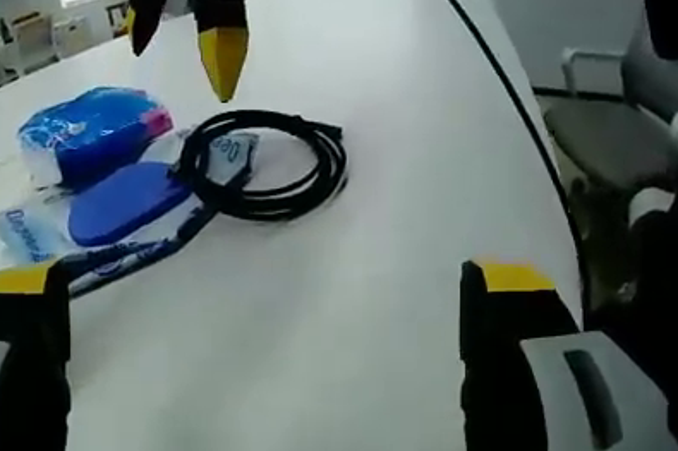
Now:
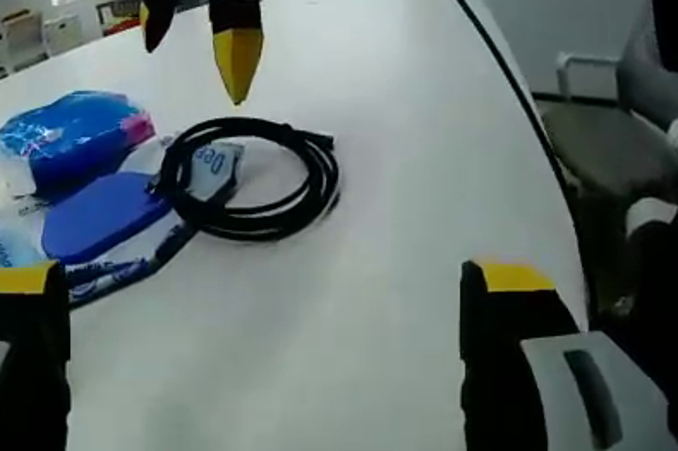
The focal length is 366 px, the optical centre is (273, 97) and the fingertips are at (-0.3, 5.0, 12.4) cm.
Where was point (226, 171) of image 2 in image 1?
[241, 159]
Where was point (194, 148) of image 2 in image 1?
[211, 138]
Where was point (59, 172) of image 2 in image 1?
[83, 162]
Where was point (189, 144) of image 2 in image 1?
[206, 135]
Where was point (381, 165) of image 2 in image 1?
[387, 158]
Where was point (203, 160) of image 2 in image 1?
[220, 149]
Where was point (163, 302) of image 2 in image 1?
[180, 288]
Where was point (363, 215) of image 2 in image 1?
[369, 198]
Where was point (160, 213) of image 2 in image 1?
[180, 198]
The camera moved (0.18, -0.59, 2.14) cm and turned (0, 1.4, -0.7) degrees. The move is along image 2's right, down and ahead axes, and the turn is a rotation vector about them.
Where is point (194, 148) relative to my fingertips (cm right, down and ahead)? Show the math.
In image 1: (211, 138)
Lens distortion: small
With the camera's turn undone = (211, 138) rotated by (0, -1.4, 0.7) degrees = (201, 137)
Parallax in y = 137 - 148 = -11 px
Pixels from centre = 137 - 97 = 40 px
Depth = (focal length * move down - pixels from centre * move ahead) / parallax = (366 * (-0.59) - 40 * 2.14) / (-11) = (-215.94 - 85.6) / (-11) = -301.54 / (-11) = 27.4 cm
Right of the camera ~ -6.1 cm
Down from the camera ~ 3.9 cm
Offset = (right, down, depth) - fingertips = (-6.1, 3.9, 27.4) - (-0.3, 5.0, 12.4) = (-5.8, -1.1, 15.0) cm
If I closed now, would that point be between the fingertips? no
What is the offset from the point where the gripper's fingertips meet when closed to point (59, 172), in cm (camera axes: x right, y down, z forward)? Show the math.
In image 1: (83, 162)
Lens distortion: too large to triangulate
Depth by eye ~ 24.0 cm
Right of the camera ~ -16.4 cm
Down from the camera ~ 5.7 cm
Offset = (right, down, depth) - fingertips = (-16.4, 5.7, 24.0) - (-0.3, 5.0, 12.4) = (-16.1, 0.7, 11.6) cm
If I closed now, would that point be between the fingertips? no
